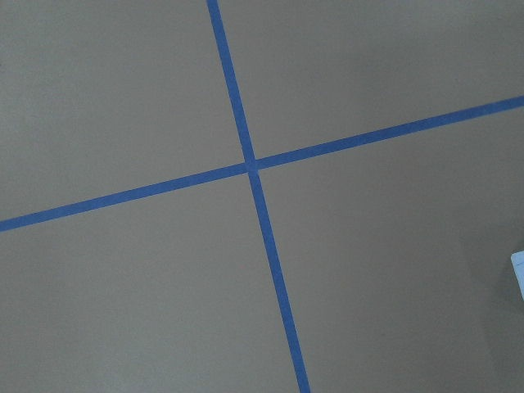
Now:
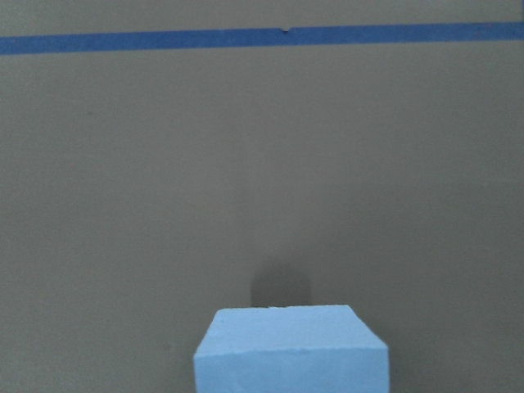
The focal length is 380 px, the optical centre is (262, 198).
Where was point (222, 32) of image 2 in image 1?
[492, 102]
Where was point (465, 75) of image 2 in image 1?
out of view
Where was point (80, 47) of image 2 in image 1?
[414, 127]
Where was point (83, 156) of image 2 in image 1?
[430, 188]
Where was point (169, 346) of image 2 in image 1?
[498, 281]
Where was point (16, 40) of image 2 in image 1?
[376, 130]
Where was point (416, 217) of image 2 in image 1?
out of view
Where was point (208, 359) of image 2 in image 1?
out of view
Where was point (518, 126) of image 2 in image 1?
out of view
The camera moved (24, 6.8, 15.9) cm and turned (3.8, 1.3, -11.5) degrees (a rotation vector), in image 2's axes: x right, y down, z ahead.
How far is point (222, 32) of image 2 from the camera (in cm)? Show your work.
In image 1: (492, 102)
Lens distortion: small
With the camera's turn undone = (492, 102) rotated by (-3.8, -1.3, 11.5) degrees = (490, 175)
Shift in x = 490 - 222 = 268 px
Pixels from centre = 490 - 262 = 228 px
Depth = (focal length · move right - pixels from centre · move ahead) / shift = (380 · 24 - 228 · 15.9) / 268 = (9120 - 3625.2) / 268 = 5494.8 / 268 = 20.5 cm
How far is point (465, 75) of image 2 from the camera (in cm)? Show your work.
In image 1: out of view, so can't triangulate
Depth ≈ 20.4 cm
